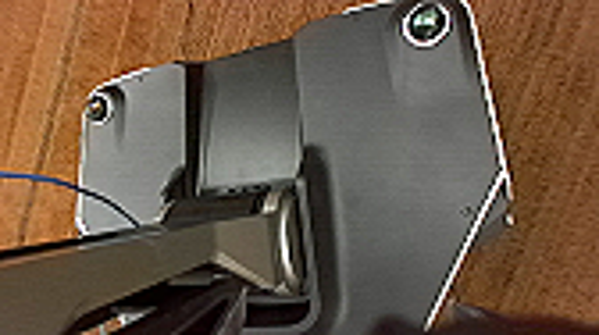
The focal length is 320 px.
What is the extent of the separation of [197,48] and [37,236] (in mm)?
803

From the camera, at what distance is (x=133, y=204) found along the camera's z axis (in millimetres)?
515

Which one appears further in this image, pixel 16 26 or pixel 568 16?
pixel 16 26

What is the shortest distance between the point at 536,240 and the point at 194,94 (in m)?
0.65

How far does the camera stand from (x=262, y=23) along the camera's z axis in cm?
75.5

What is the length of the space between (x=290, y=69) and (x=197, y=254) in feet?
1.11

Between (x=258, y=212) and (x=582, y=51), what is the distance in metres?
0.62

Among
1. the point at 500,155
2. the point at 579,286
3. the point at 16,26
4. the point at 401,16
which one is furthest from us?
the point at 16,26

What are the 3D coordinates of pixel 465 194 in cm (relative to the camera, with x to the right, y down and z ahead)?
(18.6, 3.0, 35.8)

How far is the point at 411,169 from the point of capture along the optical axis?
37.8cm

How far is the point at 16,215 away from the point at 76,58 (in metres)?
0.56

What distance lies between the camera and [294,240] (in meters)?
0.36

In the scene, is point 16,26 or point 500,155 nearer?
point 500,155

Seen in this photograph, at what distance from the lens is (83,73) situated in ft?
3.10

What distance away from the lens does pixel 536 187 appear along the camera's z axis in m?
0.57

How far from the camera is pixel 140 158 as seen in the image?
0.52 metres

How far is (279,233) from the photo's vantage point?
0.35 metres

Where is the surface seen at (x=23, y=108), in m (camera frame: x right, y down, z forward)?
(-0.882, -0.190, 1.028)

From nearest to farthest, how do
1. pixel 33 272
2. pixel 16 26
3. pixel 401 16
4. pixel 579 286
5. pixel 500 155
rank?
pixel 33 272 < pixel 500 155 < pixel 401 16 < pixel 579 286 < pixel 16 26

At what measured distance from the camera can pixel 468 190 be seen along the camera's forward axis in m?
0.36

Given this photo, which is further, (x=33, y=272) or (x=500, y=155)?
(x=500, y=155)

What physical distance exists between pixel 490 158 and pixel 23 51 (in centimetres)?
133.5

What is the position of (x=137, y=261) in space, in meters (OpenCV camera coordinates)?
(-0.096, 0.057, 0.192)
